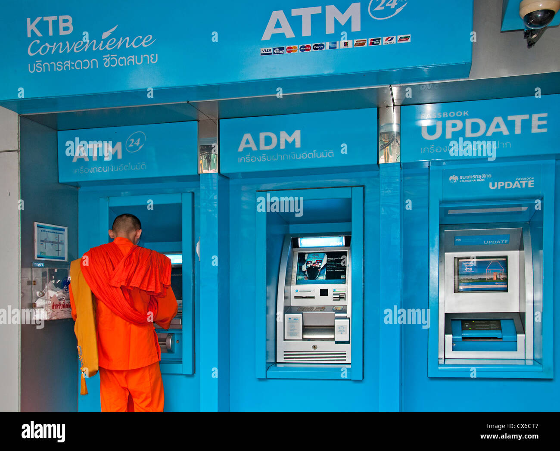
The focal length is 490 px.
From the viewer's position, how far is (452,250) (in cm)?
388

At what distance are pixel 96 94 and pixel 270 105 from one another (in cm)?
117

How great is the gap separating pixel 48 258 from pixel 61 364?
2.84 ft

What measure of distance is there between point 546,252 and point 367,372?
159 cm

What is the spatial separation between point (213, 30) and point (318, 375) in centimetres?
259

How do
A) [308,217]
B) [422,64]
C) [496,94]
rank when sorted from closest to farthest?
1. [422,64]
2. [496,94]
3. [308,217]

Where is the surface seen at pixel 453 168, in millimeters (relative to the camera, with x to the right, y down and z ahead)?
(1321, -435, 3742)

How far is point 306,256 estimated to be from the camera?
13.8ft

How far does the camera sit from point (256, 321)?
397 cm

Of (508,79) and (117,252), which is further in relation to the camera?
(117,252)

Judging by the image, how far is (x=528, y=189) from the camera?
11.9 ft

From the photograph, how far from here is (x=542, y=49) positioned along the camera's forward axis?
299cm

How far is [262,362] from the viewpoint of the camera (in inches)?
155

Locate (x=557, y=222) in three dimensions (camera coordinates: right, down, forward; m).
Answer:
(2.04, -0.03, 3.62)

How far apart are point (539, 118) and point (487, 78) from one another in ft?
2.09

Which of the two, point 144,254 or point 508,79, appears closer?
point 508,79

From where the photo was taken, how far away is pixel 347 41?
2.85 m

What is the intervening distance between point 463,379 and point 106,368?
2.66m

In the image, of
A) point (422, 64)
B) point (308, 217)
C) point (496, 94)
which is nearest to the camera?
point (422, 64)

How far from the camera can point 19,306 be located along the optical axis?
356 centimetres

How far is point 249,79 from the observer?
2.95 meters

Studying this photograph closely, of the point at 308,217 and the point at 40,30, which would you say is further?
the point at 308,217

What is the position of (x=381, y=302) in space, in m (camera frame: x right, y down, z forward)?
(0.73, 0.56, 3.56)
